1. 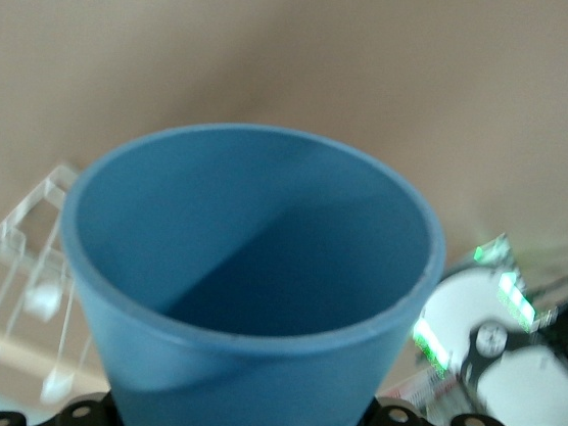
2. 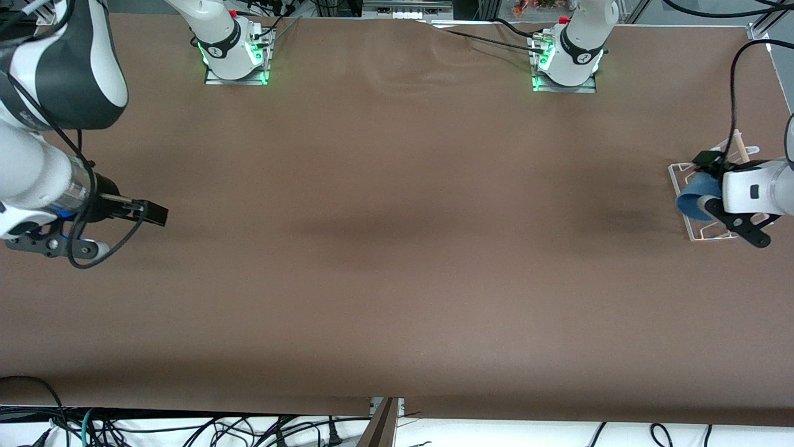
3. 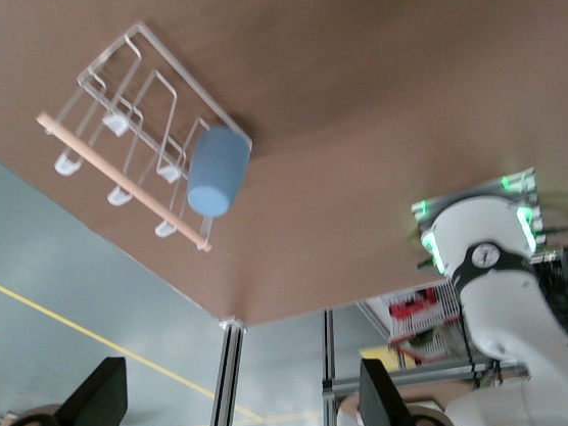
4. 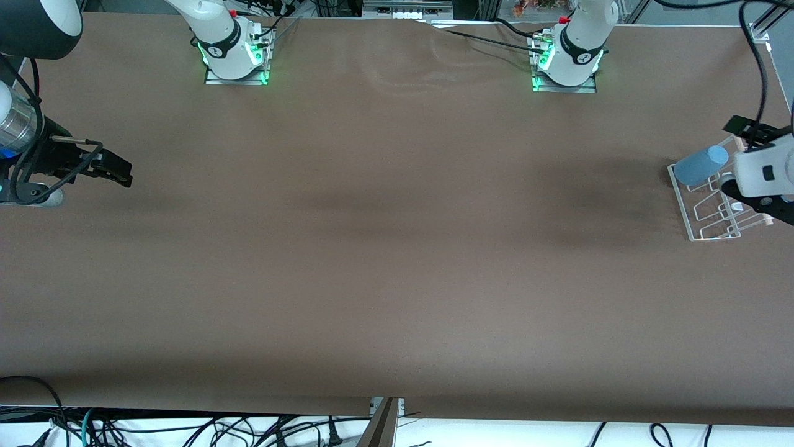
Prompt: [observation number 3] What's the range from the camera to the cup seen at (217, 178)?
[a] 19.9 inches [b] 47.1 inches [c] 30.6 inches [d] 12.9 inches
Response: [a]

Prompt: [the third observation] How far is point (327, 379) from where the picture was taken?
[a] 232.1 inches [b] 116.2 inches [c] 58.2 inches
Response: [c]

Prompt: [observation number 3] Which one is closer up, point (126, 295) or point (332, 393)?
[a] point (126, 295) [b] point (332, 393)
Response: [b]

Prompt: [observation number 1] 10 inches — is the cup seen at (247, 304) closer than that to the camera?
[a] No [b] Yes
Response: [b]

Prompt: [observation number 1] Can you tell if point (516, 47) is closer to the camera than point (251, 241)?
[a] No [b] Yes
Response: [a]

